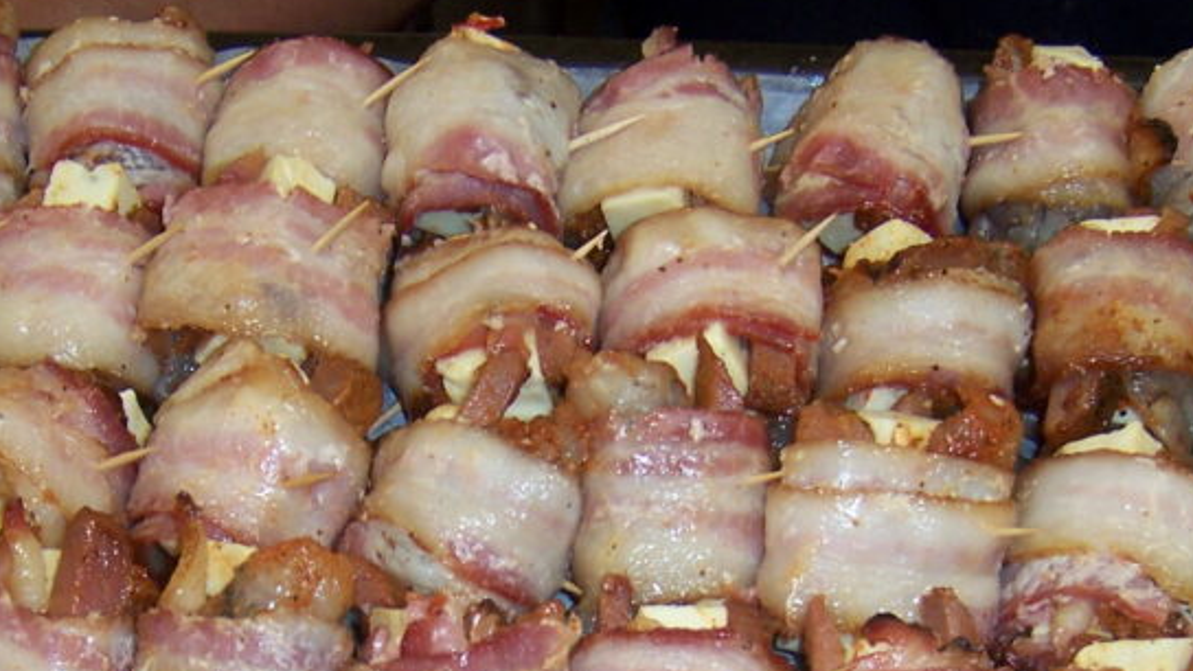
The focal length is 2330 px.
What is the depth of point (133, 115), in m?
0.565
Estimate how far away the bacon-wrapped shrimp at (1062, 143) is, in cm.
56.4
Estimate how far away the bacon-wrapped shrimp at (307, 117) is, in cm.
56.1
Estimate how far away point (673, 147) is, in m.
0.546
